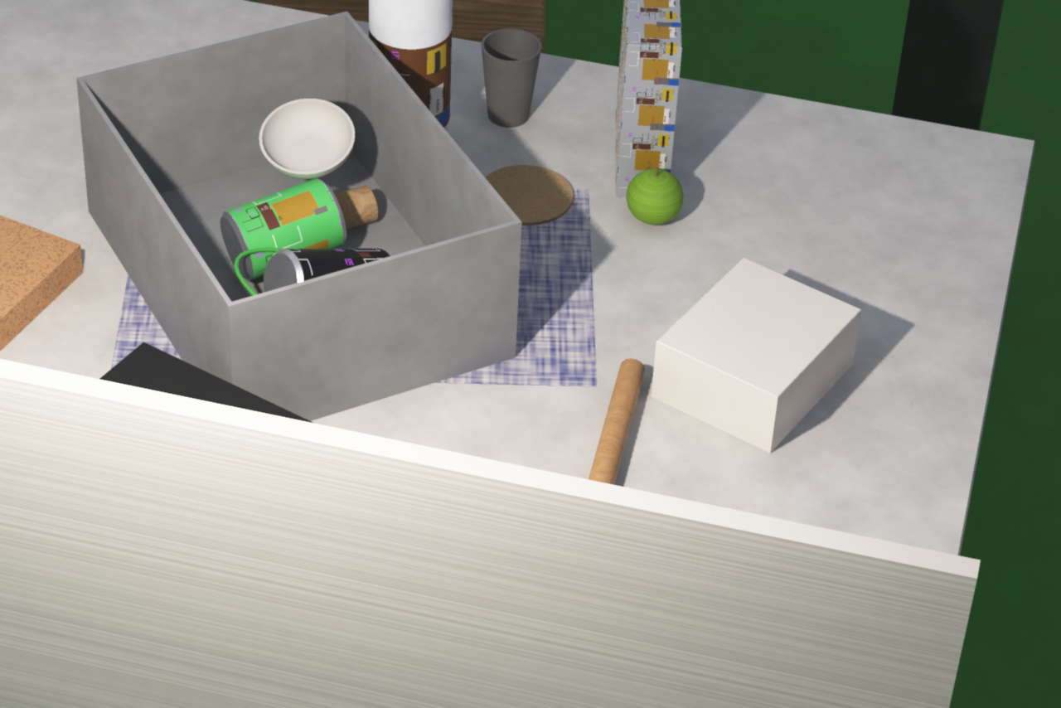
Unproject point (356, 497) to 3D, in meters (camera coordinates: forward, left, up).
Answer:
(2.013, 0.136, -0.113)

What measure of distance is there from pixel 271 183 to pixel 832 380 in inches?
25.59

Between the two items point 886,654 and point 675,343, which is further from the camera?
point 675,343

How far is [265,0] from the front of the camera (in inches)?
154.36

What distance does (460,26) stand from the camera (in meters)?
3.886

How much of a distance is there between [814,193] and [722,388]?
408 mm

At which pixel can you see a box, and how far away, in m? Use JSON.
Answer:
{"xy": [755, 354], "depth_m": 2.463}

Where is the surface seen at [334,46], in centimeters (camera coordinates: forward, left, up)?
(272.4, 20.8, 32.6)

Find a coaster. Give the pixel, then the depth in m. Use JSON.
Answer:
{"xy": [533, 192], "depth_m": 2.757}

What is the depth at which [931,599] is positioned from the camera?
6.319ft

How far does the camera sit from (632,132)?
8.884ft

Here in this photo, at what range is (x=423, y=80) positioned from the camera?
8.914ft

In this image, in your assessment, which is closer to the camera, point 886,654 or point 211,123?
point 886,654

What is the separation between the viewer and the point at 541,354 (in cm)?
256.1

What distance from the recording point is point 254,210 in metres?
2.574

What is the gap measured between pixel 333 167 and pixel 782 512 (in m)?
0.587

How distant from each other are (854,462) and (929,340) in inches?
8.18

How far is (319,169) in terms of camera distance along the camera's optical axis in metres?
2.637

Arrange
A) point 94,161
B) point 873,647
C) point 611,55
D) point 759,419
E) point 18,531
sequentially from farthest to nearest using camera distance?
point 611,55 > point 94,161 > point 759,419 > point 18,531 > point 873,647
